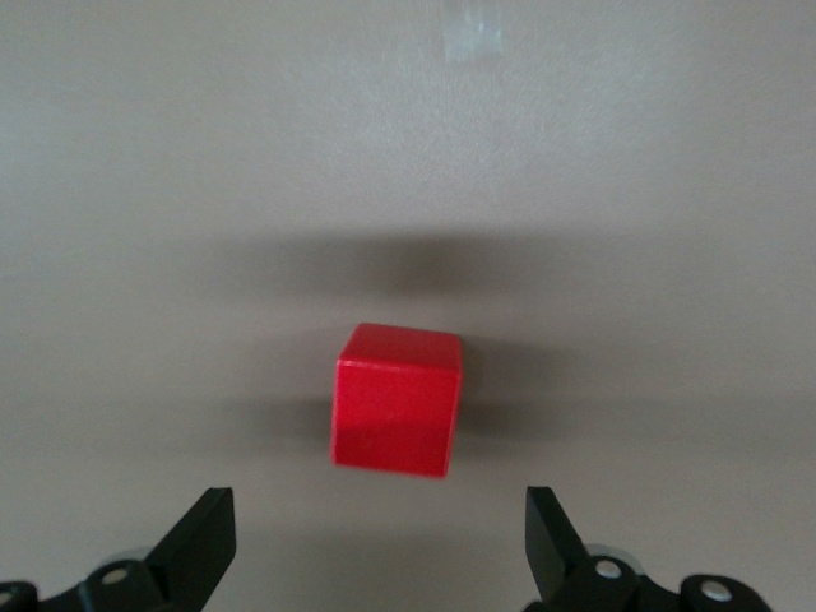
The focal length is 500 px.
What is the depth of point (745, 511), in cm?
25.2
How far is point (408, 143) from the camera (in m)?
0.21
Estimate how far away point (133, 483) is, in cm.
26.8
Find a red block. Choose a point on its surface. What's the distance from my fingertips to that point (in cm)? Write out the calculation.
Where the fingertips would meet: at (381, 498), depth ≈ 16.4 cm
Red block: at (398, 381), depth ≈ 19.6 cm
Ahead = object depth - fingertip depth = 19.6 - 16.4 = 3.2 cm
Right of the fingertips ≈ 0.5 cm
Down from the fingertips ≈ -3.4 cm
Total distance = √(ahead² + right² + down²) = √(3.2² + 0.5² + (-3.4)²) = 4.7 cm
